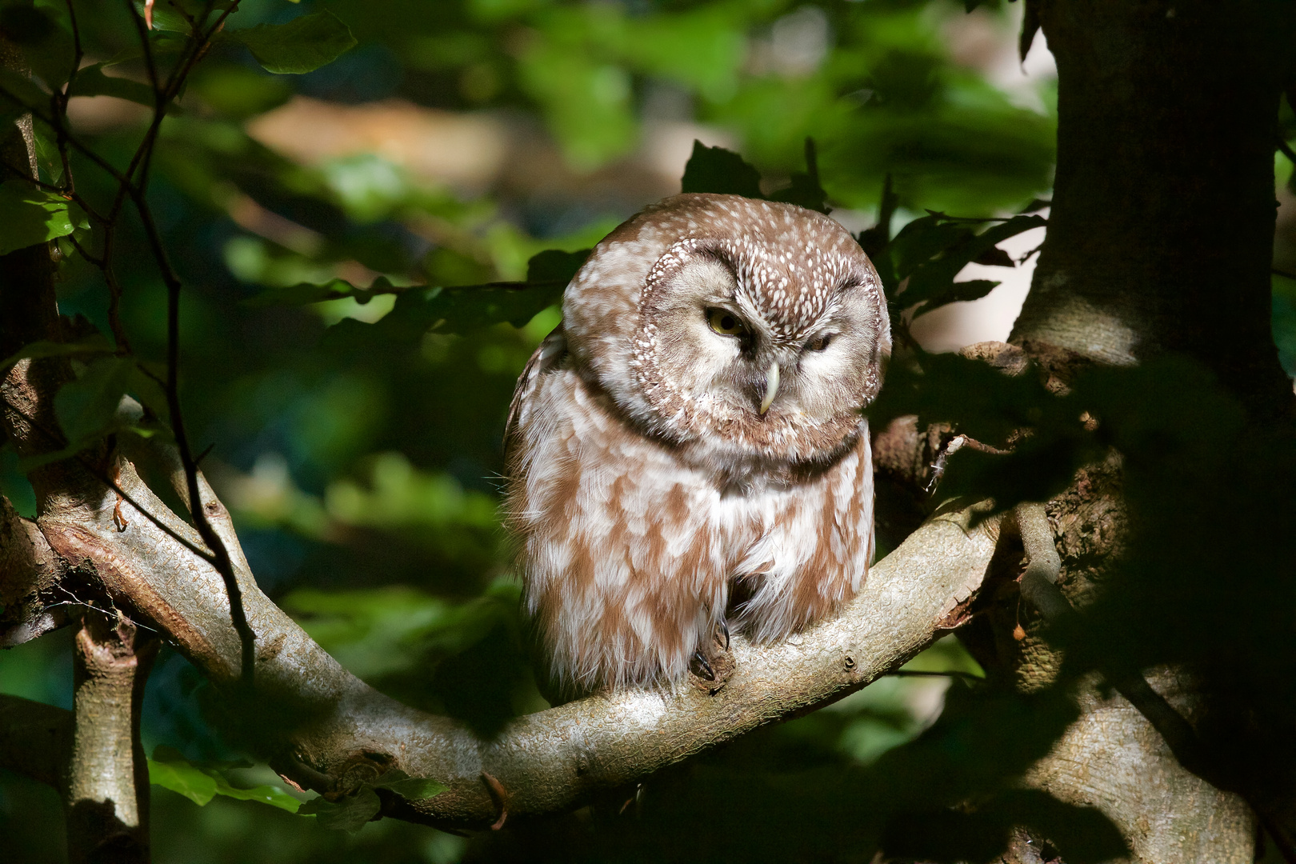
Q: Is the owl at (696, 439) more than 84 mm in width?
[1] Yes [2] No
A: [1] Yes
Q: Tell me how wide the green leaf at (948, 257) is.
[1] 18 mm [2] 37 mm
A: [2] 37 mm
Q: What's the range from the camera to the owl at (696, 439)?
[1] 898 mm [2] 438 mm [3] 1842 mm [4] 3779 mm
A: [2] 438 mm
